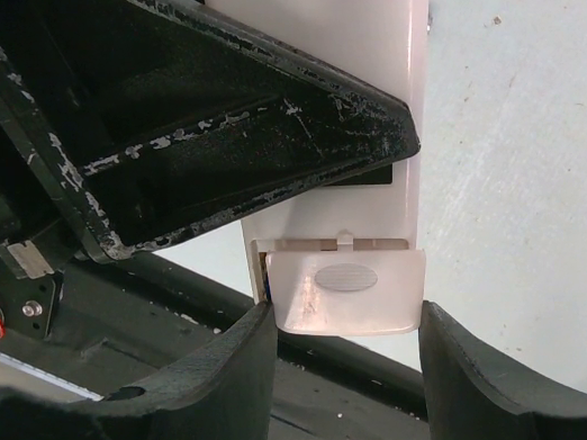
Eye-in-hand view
What is the Euclidean distance from the gripper fingertips to the small white lid? (in centimetres) Round it.
Answer:
Around 2 centimeters, I'd say.
